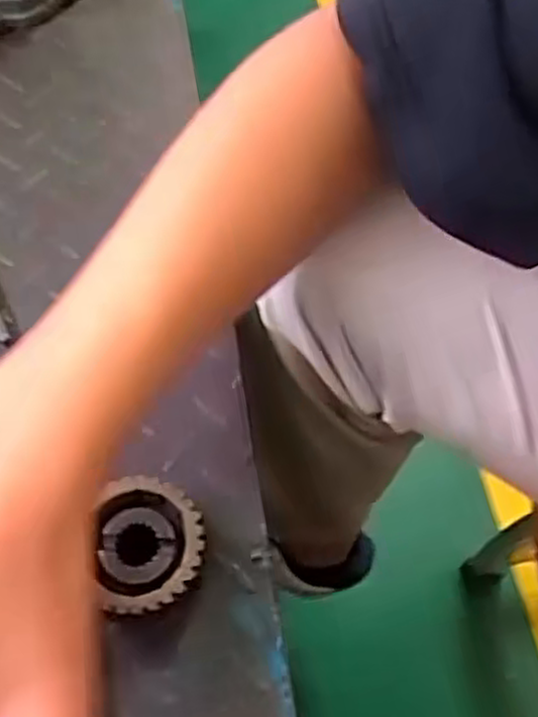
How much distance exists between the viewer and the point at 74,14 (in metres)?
0.559

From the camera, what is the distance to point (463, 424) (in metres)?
0.454

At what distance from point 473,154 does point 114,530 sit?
22.4cm

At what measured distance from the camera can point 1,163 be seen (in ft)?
1.567

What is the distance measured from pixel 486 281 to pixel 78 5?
1.291 feet

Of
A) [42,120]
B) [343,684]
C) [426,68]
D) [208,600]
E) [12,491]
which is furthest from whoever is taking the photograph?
[343,684]

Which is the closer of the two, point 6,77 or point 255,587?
point 255,587

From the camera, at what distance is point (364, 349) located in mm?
415

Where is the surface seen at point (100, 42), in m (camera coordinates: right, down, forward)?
(-0.128, -0.240, 0.543)

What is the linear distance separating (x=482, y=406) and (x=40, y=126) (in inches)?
13.28

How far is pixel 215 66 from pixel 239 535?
1560 millimetres

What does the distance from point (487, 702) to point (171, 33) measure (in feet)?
2.783

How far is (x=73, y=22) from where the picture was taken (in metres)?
0.555

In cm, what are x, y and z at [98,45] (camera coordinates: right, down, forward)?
(-12.6, -23.2, 52.9)

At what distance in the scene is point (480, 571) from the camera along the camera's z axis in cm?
103.1

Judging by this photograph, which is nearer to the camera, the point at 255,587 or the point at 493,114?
the point at 493,114

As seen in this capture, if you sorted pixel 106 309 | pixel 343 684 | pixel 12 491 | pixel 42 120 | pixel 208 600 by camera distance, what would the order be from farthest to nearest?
pixel 343 684
pixel 42 120
pixel 208 600
pixel 106 309
pixel 12 491

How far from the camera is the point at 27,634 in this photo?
0.243m

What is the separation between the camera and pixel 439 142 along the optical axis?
0.316m

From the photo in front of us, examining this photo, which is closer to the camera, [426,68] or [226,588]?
[426,68]

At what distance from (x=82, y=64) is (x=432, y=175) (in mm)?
315

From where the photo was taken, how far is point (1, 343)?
16.05 inches

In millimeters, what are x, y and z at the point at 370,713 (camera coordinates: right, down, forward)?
(118, 416, 962)
